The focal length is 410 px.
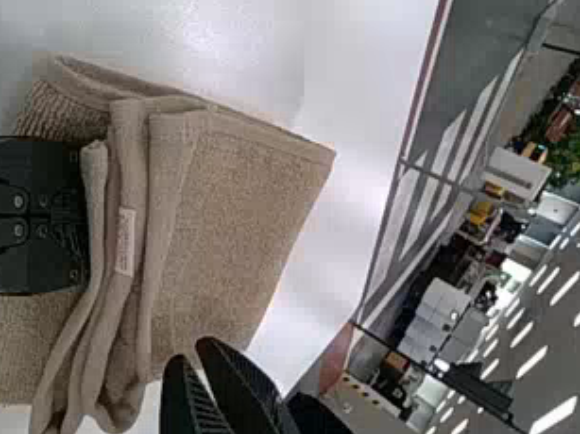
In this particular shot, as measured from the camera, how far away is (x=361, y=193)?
0.54m

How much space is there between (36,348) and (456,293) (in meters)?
8.32

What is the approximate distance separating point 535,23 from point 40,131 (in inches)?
250.09

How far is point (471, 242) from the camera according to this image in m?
8.02

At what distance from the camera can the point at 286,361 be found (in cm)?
65.4

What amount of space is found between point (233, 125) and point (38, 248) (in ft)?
0.38

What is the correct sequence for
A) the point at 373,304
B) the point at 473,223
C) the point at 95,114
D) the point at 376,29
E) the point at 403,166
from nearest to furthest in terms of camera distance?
1. the point at 95,114
2. the point at 376,29
3. the point at 403,166
4. the point at 373,304
5. the point at 473,223

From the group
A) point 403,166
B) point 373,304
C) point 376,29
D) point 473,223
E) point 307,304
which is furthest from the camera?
point 473,223

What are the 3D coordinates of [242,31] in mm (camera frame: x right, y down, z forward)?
(-27, -106, 231)

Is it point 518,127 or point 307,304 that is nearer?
point 307,304

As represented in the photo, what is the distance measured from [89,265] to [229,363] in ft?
0.33

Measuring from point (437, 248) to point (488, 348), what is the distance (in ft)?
6.73

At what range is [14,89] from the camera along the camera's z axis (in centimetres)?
14.6

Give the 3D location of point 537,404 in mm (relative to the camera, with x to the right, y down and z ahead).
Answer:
(3173, 2426, 5564)

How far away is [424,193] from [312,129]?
15.266 feet

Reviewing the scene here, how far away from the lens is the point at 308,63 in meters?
0.30

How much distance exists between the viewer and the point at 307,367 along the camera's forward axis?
31.01 inches

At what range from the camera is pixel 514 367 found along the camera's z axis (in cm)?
681.6

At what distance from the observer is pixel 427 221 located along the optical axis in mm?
5775

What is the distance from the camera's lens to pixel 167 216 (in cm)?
17.1

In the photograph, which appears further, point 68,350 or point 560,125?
point 560,125

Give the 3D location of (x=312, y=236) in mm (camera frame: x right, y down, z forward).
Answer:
(25, 23, 476)
